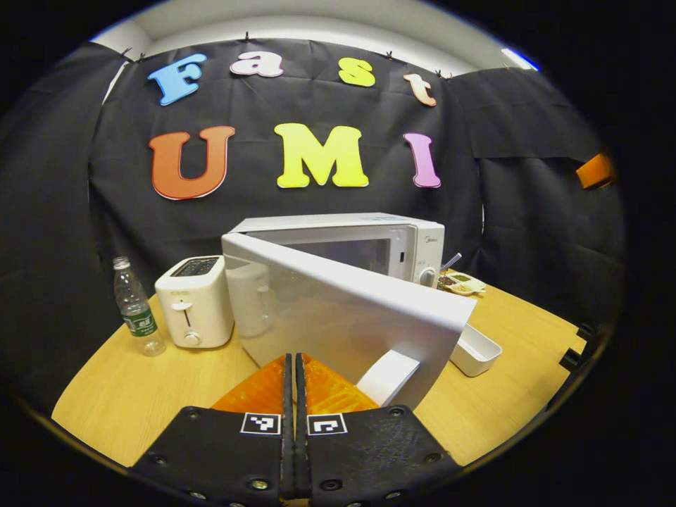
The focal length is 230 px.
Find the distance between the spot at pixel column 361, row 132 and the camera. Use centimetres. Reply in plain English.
The distance between the lens and the spot at pixel column 361, row 132 is 79 cm.

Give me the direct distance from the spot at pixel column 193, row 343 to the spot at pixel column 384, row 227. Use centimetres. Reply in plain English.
Straight-line distance, the spot at pixel column 193, row 343 to the spot at pixel column 384, row 227: 43 cm.

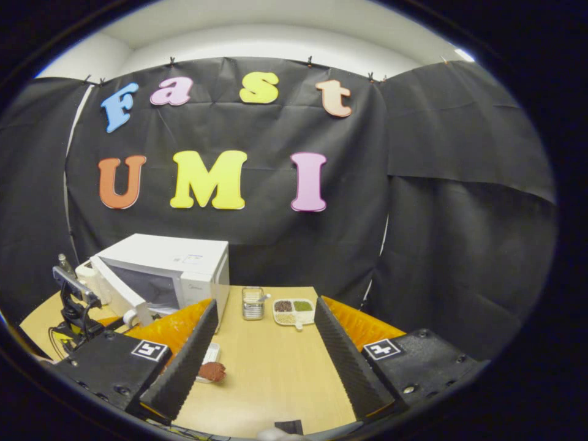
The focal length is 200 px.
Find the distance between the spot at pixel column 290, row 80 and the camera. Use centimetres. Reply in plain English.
The distance between the lens and the spot at pixel column 290, row 80 is 81 cm.

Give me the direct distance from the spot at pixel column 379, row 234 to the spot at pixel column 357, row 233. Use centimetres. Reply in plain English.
Straight-line distance, the spot at pixel column 379, row 234 to the spot at pixel column 357, row 233: 14 cm.

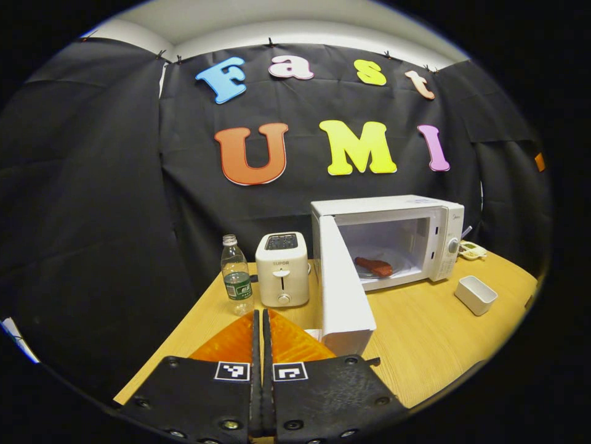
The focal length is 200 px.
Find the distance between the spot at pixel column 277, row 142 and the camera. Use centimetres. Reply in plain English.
The distance between the lens and the spot at pixel column 277, row 142 is 75 cm.

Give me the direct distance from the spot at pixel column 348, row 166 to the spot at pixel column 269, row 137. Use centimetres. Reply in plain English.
Straight-line distance, the spot at pixel column 348, row 166 to the spot at pixel column 269, row 137: 36 cm.

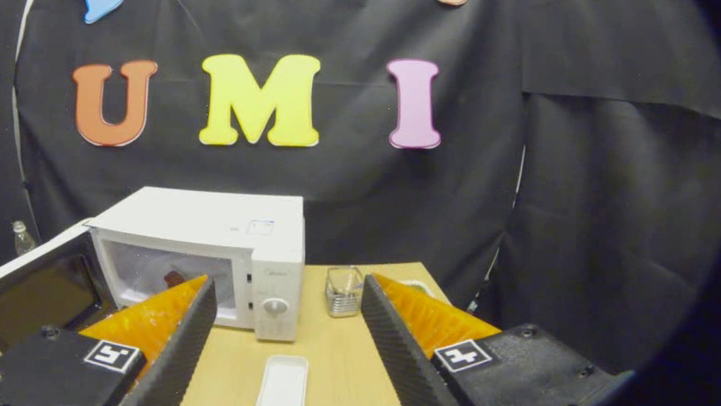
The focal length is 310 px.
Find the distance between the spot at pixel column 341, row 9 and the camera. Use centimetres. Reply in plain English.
The distance between the lens and the spot at pixel column 341, row 9 is 75 cm.

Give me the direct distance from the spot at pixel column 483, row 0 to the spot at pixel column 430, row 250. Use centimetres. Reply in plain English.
Straight-line distance, the spot at pixel column 483, row 0 to the spot at pixel column 430, row 250: 104 cm.

